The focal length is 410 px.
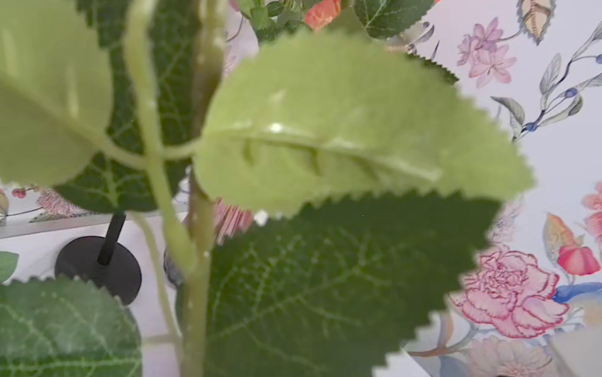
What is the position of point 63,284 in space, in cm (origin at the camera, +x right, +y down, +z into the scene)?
(-4.0, 1.6, 6.3)

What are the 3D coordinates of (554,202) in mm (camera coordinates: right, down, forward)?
(341, 19, 702)

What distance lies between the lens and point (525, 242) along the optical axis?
72.1 cm

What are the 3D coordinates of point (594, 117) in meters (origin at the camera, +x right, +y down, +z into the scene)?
(0.373, -0.089, 0.675)

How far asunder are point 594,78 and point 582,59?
2.9 cm

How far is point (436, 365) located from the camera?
0.79 metres

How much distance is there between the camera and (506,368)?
0.74 meters

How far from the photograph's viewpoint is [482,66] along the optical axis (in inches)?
29.00

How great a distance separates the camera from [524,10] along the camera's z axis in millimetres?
707

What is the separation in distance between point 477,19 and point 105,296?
0.78 meters

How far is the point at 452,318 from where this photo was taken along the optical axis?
77.7cm

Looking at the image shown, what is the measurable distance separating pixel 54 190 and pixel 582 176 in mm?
743

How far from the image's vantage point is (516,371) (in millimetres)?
735

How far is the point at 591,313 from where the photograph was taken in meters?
0.69

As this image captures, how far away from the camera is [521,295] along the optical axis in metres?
0.73
